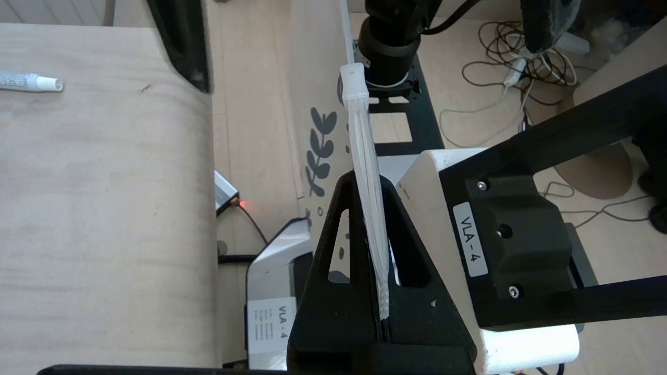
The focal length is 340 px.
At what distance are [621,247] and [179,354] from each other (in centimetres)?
165.1

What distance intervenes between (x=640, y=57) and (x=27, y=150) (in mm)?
1863

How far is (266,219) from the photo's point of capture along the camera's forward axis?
3.321 feet

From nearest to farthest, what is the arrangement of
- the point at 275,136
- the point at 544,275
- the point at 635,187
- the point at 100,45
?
the point at 544,275 → the point at 100,45 → the point at 275,136 → the point at 635,187

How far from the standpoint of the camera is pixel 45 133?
0.805 feet

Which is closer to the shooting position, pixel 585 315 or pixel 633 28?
pixel 585 315

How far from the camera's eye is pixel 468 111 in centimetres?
136.1

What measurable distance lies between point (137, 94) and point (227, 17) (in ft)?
4.052

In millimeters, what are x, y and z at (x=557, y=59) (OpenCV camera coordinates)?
(1027, -624, 1574)

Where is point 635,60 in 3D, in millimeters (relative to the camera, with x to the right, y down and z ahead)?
(1187, -528, 1348)

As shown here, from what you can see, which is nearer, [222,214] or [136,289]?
[136,289]

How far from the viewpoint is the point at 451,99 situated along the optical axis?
1371mm

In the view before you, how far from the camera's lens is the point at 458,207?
0.184m

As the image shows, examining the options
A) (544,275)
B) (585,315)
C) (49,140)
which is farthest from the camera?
(49,140)

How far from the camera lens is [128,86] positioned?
0.274 meters

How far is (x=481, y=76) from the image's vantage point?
1453 millimetres

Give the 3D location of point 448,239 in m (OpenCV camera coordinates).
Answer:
(0.063, 0.026, 0.192)

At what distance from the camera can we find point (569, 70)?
156.4cm

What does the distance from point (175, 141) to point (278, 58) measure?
111.8 centimetres

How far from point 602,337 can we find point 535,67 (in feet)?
3.675

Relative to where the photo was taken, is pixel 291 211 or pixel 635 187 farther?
pixel 635 187

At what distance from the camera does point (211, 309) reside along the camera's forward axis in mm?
241

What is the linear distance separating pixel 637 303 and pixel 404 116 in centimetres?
43.2
